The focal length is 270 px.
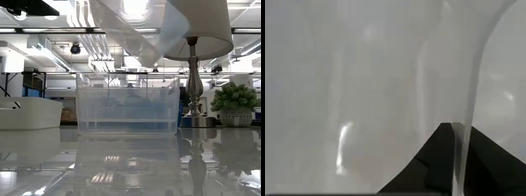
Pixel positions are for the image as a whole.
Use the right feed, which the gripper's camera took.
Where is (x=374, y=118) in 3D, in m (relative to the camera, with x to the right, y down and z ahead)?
(-0.026, 0.026, 0.368)

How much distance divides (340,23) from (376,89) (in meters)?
0.102

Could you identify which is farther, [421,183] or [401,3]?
[401,3]

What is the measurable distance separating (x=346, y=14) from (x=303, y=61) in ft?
0.282

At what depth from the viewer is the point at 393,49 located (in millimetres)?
383

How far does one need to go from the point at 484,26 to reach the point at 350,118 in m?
0.235

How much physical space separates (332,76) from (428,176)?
321 millimetres

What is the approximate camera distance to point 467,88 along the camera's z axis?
1.249 feet

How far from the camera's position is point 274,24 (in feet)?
1.234

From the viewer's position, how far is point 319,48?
0.376 m

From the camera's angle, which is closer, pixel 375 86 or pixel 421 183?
pixel 421 183

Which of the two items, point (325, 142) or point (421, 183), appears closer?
point (421, 183)

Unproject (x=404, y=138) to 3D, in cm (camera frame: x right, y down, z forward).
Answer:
(1.3, 5.3, 36.7)

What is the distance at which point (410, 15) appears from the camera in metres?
0.392

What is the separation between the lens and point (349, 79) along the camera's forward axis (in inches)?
14.70

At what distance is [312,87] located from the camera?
368mm

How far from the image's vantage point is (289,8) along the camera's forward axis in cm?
38.1

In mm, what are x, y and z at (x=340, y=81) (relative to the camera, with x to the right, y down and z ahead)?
(-71, -21, 372)

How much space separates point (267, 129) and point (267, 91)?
48 mm

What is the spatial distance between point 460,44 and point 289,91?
238 mm

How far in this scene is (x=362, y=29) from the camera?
1.261 ft
